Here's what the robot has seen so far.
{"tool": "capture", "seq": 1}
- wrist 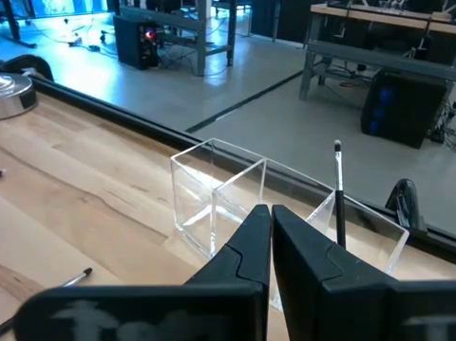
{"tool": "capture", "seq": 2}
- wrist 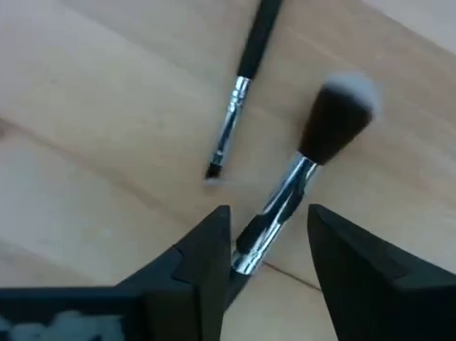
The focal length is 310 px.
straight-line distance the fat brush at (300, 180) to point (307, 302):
0.05 metres
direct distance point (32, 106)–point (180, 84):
0.05 metres
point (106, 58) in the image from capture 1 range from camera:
3.61 metres
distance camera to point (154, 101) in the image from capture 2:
0.10 metres
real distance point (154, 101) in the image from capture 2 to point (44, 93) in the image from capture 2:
0.04 metres
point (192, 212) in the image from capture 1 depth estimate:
0.31 metres
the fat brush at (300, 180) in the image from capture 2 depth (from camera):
0.10 metres
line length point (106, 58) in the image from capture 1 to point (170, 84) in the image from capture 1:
1.12 metres
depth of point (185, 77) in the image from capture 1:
3.23 metres
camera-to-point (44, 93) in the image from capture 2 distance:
0.11 metres
